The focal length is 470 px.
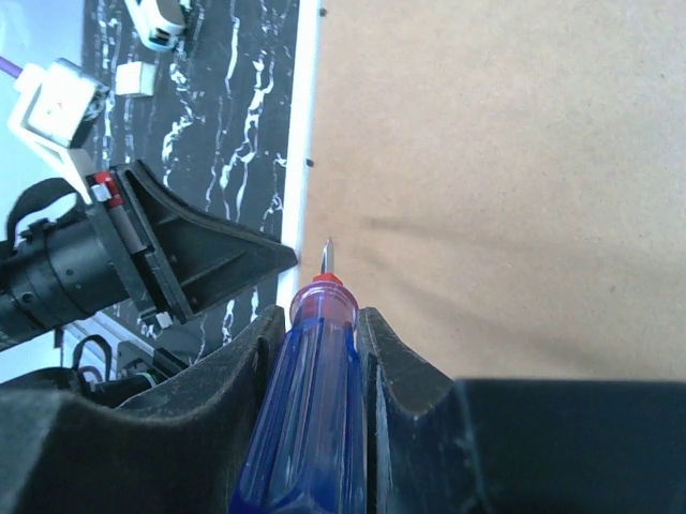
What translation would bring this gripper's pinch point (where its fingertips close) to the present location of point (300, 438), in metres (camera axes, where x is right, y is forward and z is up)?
(-0.002, -0.050, -0.020)

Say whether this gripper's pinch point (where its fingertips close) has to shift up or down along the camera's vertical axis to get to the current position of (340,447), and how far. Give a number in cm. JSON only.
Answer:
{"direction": "down", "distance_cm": 2.2}

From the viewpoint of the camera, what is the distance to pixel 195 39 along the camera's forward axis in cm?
42.5

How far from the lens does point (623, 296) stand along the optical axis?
0.639ft

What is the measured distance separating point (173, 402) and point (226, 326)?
1.122 ft

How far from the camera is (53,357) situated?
63.2 centimetres

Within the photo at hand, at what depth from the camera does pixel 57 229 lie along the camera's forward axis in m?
0.268

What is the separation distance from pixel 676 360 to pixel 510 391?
19.4cm

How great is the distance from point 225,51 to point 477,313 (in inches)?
12.11

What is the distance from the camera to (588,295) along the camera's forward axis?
0.203m

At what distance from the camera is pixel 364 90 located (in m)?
0.285

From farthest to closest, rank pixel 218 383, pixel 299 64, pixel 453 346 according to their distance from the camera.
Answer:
1. pixel 299 64
2. pixel 453 346
3. pixel 218 383

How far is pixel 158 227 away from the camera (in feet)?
0.898

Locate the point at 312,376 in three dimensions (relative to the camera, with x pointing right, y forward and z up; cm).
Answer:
(-0.7, 11.4, -2.9)

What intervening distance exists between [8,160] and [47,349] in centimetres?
25.4

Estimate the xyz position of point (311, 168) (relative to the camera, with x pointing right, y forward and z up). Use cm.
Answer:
(-2.1, 31.6, 6.0)

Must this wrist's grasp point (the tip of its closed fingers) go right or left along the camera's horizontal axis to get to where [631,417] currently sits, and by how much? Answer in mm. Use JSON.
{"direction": "right", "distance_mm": 28}

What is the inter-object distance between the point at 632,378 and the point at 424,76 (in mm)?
180

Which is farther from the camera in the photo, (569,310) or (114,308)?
(114,308)

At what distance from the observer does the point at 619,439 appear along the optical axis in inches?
1.24

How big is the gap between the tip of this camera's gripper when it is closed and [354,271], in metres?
0.145

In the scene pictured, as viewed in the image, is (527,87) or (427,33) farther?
(427,33)

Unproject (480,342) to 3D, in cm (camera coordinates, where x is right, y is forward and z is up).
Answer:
(7.1, 23.8, -4.4)

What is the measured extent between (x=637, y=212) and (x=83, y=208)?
281mm

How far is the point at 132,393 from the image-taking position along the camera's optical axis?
445 mm

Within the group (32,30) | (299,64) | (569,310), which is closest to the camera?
(569,310)
